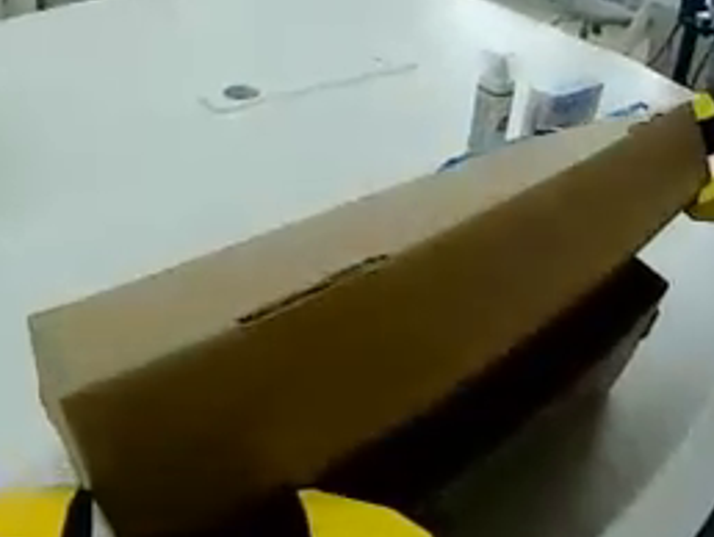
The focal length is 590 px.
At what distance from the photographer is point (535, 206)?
16.3cm

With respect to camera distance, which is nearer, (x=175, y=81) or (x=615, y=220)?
(x=615, y=220)

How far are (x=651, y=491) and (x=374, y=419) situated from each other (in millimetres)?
262

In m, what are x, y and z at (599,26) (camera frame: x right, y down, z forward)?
(1.367, -1.206, 2.740)

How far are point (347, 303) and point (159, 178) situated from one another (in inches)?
16.02

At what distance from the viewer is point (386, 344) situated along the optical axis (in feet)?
0.417

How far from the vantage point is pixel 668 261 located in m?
0.464

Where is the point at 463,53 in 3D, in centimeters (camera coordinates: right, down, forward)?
(16.7, -30.0, 79.9)

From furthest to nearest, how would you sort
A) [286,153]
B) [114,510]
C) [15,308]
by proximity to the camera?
[286,153] → [15,308] → [114,510]

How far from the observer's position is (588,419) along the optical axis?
0.332 m

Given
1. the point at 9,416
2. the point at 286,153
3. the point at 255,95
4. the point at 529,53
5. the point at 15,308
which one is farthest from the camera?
the point at 529,53

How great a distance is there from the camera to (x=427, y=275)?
0.136 meters

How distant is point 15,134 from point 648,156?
57.9 cm

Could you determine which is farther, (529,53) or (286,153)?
(529,53)

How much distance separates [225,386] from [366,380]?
3.1 cm

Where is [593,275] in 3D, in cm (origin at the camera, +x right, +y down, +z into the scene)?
(8.0, 0.4, 18.5)

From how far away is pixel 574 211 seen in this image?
0.176m

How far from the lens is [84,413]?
9.8 cm

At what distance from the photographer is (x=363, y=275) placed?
12.5 cm

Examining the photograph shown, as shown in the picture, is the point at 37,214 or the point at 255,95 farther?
the point at 255,95

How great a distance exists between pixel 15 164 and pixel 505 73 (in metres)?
0.462

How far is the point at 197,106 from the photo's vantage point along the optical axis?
595 millimetres

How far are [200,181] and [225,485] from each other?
1.344 ft
